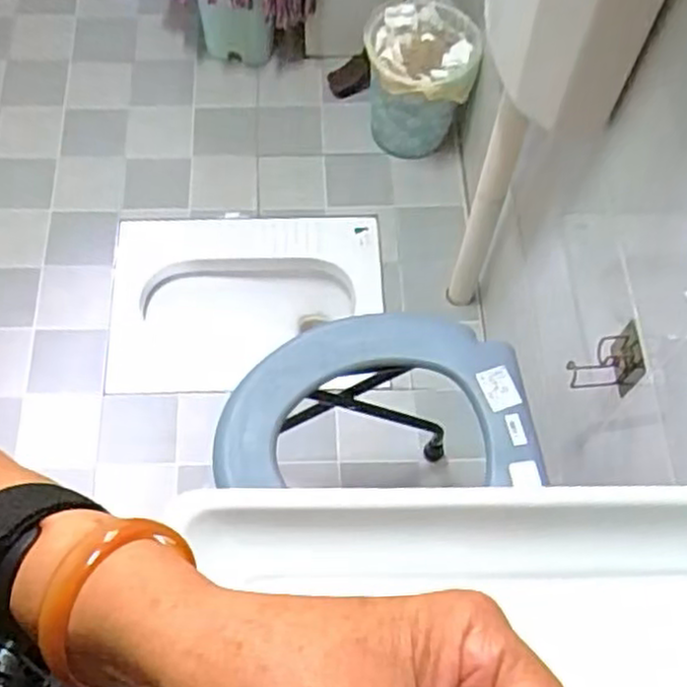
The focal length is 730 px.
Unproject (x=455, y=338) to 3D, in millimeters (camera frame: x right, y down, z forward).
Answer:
(145, -4, 980)

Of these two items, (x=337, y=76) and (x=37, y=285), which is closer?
(x=37, y=285)

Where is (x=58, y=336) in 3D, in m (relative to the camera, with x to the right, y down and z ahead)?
(-0.597, -0.014, 1.510)

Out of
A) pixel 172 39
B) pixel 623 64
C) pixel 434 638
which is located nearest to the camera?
pixel 434 638

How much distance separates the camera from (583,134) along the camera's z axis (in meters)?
1.01

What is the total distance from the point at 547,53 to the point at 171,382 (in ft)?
3.45

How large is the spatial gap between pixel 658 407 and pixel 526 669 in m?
1.16

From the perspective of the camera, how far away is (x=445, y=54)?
1589 millimetres

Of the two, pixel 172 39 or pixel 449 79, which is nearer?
pixel 449 79

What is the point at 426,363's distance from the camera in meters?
0.98

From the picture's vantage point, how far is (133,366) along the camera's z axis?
1.64m

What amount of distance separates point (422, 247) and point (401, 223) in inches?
3.58

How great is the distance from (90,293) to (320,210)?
549 mm

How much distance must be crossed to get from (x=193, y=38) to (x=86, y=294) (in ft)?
2.60

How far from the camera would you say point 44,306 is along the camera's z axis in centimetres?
155.1

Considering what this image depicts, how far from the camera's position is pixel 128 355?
1.63m

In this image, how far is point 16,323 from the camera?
1509 millimetres

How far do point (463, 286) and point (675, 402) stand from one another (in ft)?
1.66

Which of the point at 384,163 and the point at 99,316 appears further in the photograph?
the point at 384,163

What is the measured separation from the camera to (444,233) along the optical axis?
64.98 inches

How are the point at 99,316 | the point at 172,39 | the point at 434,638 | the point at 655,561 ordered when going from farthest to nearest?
1. the point at 172,39
2. the point at 99,316
3. the point at 655,561
4. the point at 434,638

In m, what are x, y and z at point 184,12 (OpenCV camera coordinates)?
(-0.401, -0.818, 1.919)

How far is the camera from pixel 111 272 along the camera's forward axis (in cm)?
161.9
